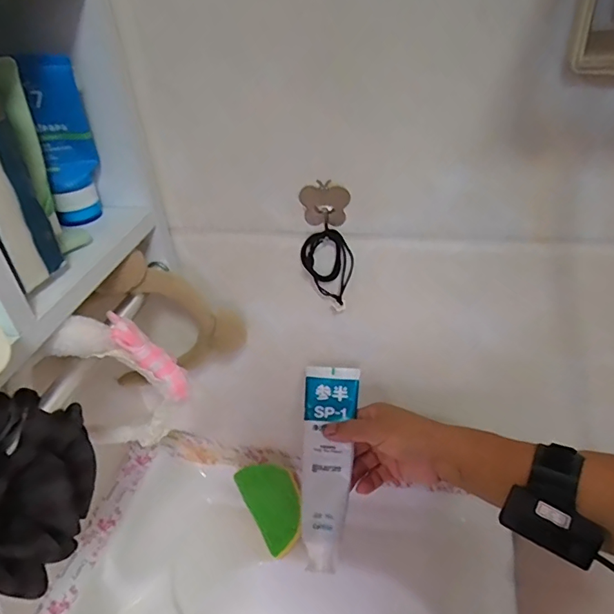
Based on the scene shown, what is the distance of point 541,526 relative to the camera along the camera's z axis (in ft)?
1.217

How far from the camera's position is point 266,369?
562 mm

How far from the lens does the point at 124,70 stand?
0.384 metres

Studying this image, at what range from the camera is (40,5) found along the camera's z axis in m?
0.349

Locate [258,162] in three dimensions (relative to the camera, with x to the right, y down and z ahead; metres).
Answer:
(-0.042, -0.126, 0.415)

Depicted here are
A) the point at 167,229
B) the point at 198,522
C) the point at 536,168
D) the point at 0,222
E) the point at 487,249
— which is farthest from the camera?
the point at 198,522

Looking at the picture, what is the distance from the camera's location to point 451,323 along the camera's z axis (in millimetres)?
483

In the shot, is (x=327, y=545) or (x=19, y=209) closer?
(x=19, y=209)

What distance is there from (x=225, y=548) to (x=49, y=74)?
22.09 inches

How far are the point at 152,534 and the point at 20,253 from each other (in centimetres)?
44.8

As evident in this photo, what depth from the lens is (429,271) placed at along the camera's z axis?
1.456ft

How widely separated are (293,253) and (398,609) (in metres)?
0.436

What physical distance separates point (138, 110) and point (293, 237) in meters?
0.173

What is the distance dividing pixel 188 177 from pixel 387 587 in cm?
51.7

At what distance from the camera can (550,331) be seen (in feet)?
1.521

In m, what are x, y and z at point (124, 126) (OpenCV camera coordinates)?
(-0.157, -0.156, 0.409)

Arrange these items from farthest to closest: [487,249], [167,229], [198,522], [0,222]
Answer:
[198,522] → [167,229] → [487,249] → [0,222]

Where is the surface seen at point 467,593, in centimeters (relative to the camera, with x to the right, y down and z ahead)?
(18.7, 33.4, 55.4)

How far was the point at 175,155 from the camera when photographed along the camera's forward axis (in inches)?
16.75

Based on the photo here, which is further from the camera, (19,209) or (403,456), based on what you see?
(403,456)

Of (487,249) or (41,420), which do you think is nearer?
(41,420)

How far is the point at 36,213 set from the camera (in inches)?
12.06

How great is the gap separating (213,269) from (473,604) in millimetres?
479
